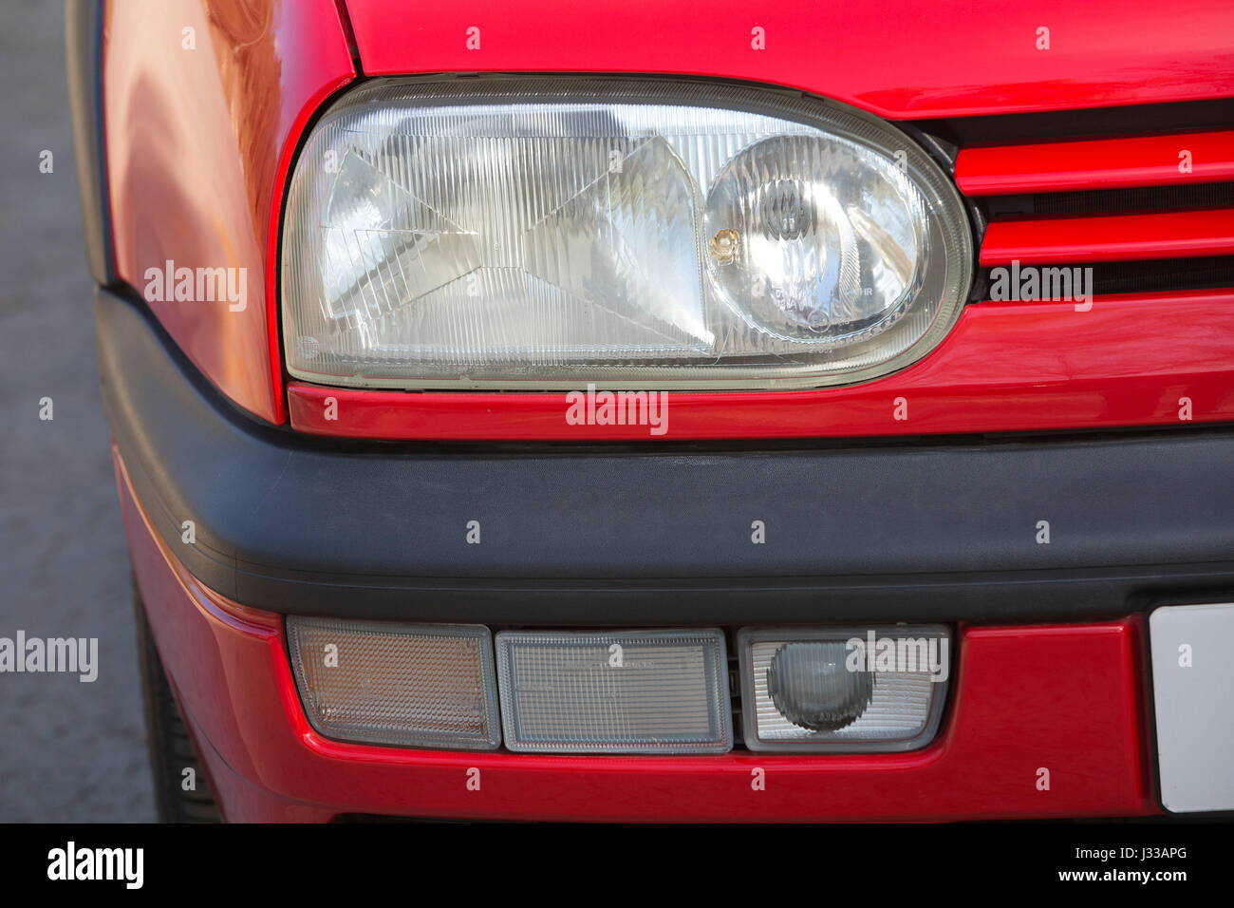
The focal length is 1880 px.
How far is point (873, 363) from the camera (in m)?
1.027
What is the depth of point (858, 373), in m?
1.028
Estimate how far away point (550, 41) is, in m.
1.003
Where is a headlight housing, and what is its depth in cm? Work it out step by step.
Pixel: (612, 239)
Edge pixels: (287, 235), (967, 239)
Size in pixels = sqrt((967 - 287)^2 + (239 - 235)^2) = 680 px
Real size ≈ 37.1 cm
Depth = focal length * real size / size in pixels = 1880 * 37.1 / 680 = 102.6 cm
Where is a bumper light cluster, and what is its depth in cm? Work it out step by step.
Pixel: (618, 686)
Edge pixels: (297, 681), (944, 690)
Size in pixels = sqrt((944 - 297)^2 + (690 - 681)^2) = 647 px
Real size ≈ 35.6 cm
Depth = focal length * real size / size in pixels = 1880 * 35.6 / 647 = 103.4 cm
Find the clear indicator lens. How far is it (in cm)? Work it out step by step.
Pixel: (396, 682)
Edge pixels: (292, 660), (495, 702)
Size in pixels = sqrt((495 - 292)^2 + (702 - 660)^2) = 207 px
Real size ≈ 11.5 cm
Depth = focal length * real size / size in pixels = 1880 * 11.5 / 207 = 104.4 cm
